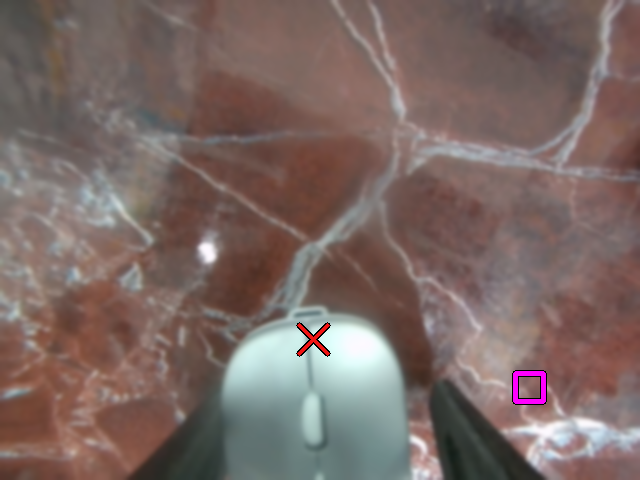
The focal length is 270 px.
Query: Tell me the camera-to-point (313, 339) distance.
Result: 7.8 centimetres
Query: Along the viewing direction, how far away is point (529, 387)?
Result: 10.1 centimetres
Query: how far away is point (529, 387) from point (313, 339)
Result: 9.1 centimetres
